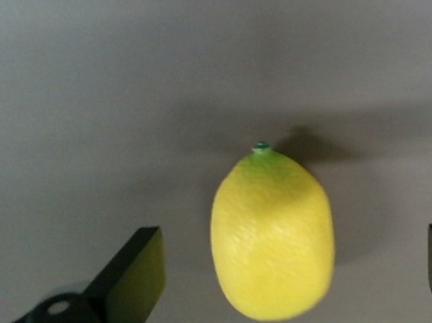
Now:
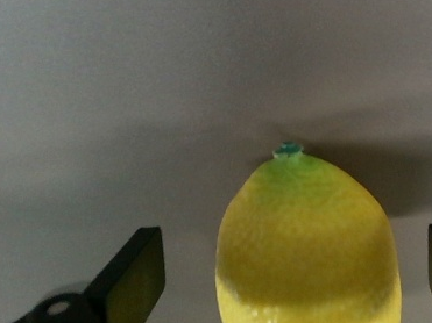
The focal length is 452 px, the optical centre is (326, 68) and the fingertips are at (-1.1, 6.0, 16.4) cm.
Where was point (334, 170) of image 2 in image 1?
[295, 163]
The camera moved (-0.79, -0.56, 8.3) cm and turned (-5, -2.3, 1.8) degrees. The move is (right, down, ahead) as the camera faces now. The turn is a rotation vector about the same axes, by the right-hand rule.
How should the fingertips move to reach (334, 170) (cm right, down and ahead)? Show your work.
Match in image 1: (295, 163)
Lens distortion: small
Without the rotation = (295, 163) rotated by (5, 2.3, -1.8) degrees = (316, 123)
Disparity in y = 123 - 170 = -47 px
Pixels from centre = 123 - 68 = 55 px
Depth = (focal length * move down - pixels from centre * move ahead) / disparity = (452 * (-0.56) - 55 * 8.3) / (-47) = (-253.12 - 456.5) / (-47) = -709.62 / (-47) = 15.1 cm
Right of the camera = (x - centre x) * depth / focal length = (334 - 326) * 15.1 / 452 = 0.3 cm
Down from the camera = (y - centre y) * depth / focal length = (170 - 68) * 15.1 / 452 = 3.4 cm
Offset = (right, down, depth) - fingertips = (0.3, 3.4, 15.1) - (-1.1, 6.0, 16.4) = (1.4, -2.6, -1.3) cm
Between the fingers? no
